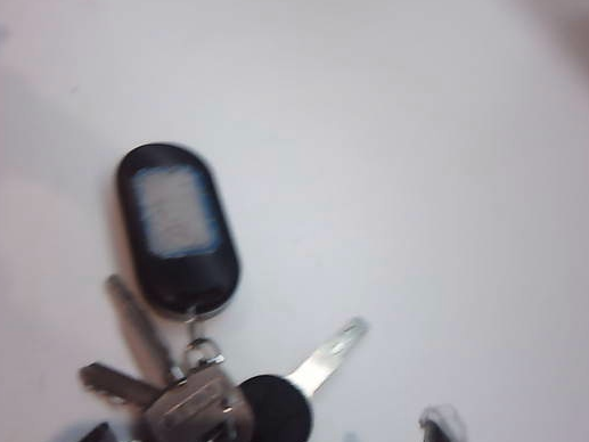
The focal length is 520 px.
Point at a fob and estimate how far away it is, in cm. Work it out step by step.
Pixel: (181, 244)
Endpoints: (128, 243), (224, 219)
Size in the image = √((224 − 128)² + (243 − 219)²) = 99 px
True size ≈ 3.4 cm
Distance = focal length × true size ÷ size in the image = 520 × 3.4 ÷ 99 = 17.9 cm
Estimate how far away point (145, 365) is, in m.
0.16
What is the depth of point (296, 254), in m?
0.20
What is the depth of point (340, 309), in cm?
19.7
